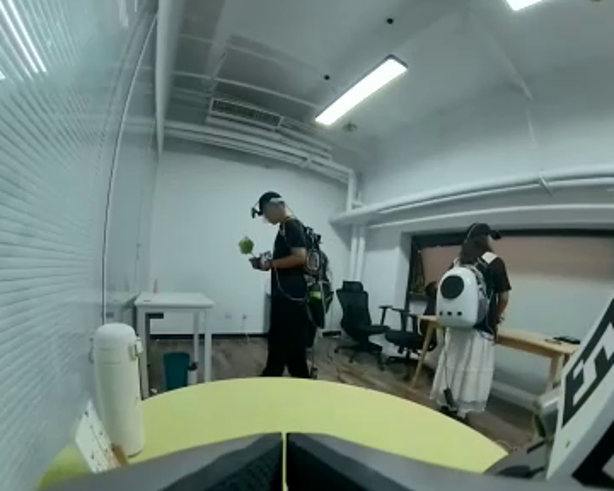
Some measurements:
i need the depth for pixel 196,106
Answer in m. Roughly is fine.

About 3.10 m.

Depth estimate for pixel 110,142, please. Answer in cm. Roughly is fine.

Depth: 87 cm.

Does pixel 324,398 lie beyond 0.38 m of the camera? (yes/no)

Yes.

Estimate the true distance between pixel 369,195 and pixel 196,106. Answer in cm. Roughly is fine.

Straight line: 274 cm.

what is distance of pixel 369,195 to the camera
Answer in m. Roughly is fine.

That's 4.10 m.

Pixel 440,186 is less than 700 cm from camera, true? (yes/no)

Yes.

